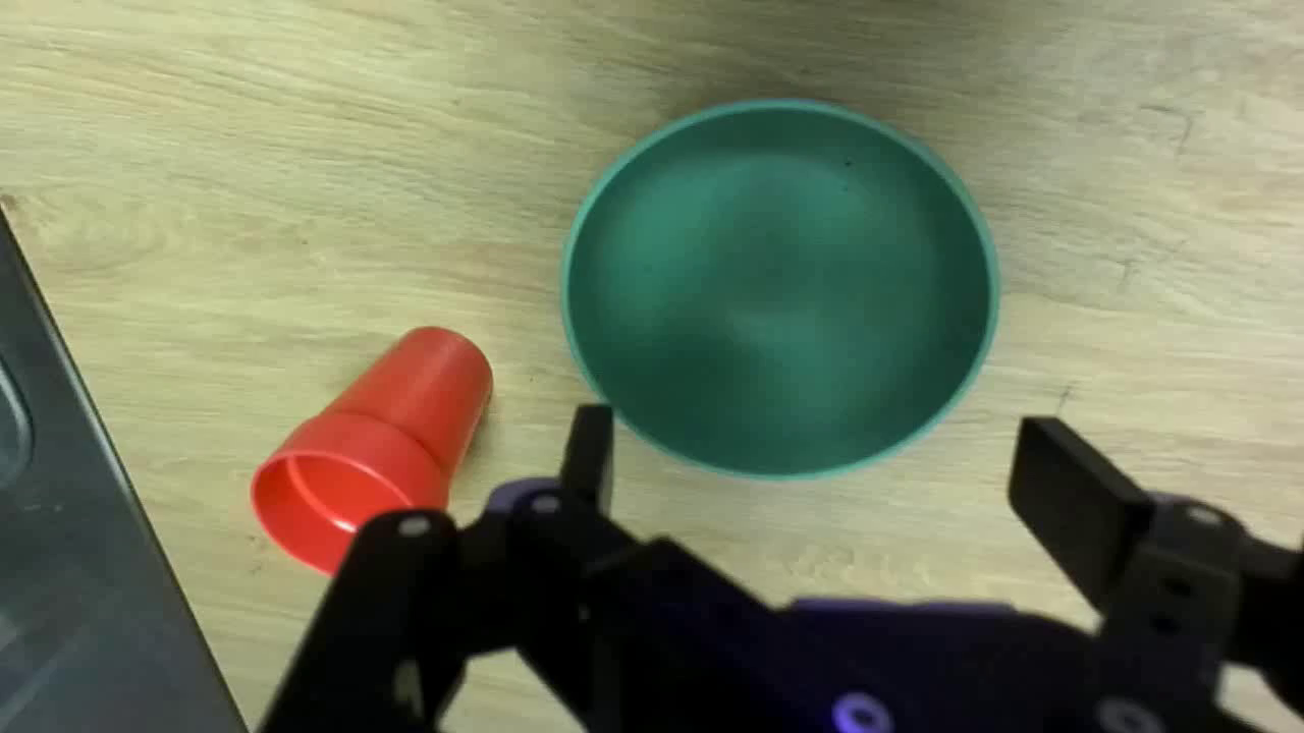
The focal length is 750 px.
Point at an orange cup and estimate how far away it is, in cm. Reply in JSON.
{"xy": [364, 464], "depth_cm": 28.7}
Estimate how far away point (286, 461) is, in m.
0.32
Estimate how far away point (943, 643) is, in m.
0.09
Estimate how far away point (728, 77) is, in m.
0.29
